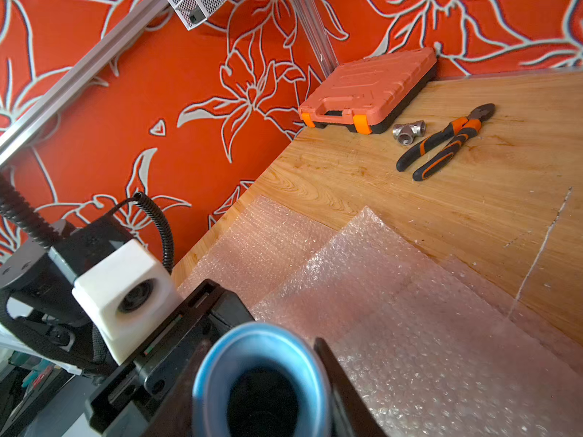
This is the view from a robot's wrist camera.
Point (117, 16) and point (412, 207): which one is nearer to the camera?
point (412, 207)
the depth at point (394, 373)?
approx. 27.7 centimetres
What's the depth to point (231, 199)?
approx. 72.6 centimetres
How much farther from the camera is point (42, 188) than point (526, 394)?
approx. 23.9 centimetres
